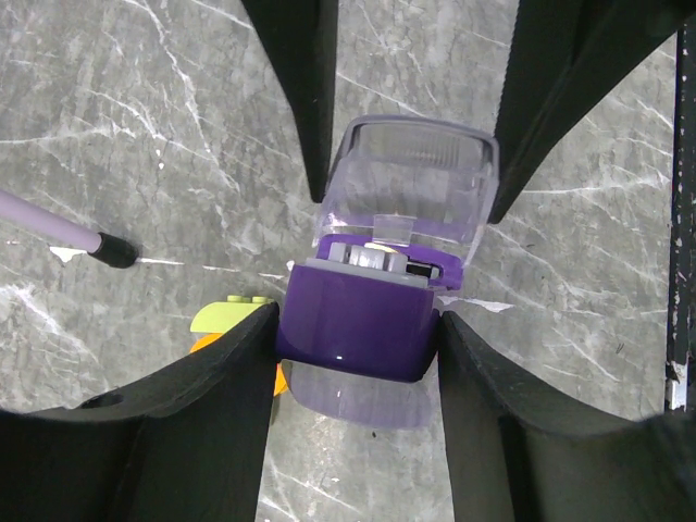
- Need the left-right offset of the tripod leg located at 106,247 wrt the fingertips. Use mm.
- Left 174 millimeters.
- How much further along its pointing direction must the tool tip go to reach the level of the tripod leg located at 106,247, in mm?
- ~117 millimeters.
